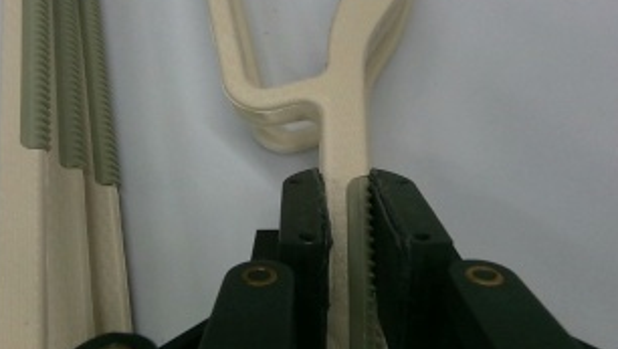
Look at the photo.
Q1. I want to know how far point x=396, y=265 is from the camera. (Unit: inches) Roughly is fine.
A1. 3 inches from the camera.

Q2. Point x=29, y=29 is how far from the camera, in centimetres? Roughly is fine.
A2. It's roughly 10 centimetres from the lens.

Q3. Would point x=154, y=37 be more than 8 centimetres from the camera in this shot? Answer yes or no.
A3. yes

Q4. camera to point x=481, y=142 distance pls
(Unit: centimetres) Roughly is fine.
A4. The camera is 13 centimetres from point x=481, y=142.

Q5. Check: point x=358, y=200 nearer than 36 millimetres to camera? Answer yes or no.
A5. no

